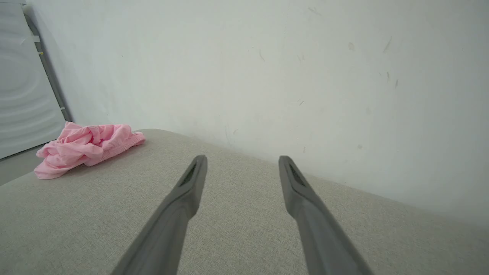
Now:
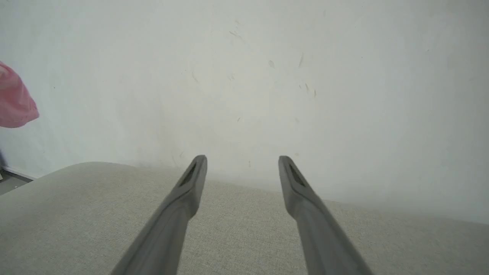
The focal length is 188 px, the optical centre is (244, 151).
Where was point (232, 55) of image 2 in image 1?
[307, 34]
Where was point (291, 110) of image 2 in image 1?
[362, 99]
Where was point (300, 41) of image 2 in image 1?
[389, 23]
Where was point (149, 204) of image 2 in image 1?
[212, 175]
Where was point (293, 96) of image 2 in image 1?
[368, 84]
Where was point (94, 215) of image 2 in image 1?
[167, 178]
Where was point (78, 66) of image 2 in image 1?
[146, 35]
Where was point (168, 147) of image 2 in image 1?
[222, 122]
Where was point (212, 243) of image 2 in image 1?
[275, 221]
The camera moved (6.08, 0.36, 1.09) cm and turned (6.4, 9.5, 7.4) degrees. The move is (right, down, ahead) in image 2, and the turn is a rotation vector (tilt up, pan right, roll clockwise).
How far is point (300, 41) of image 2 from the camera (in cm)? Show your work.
Same point in image 1: (389, 23)
Lens distortion: too large to triangulate
Depth by eye ≈ 37.2 cm
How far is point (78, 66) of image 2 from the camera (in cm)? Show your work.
Same point in image 1: (146, 35)
Lens distortion: too large to triangulate
Depth by eye ≈ 60.7 cm
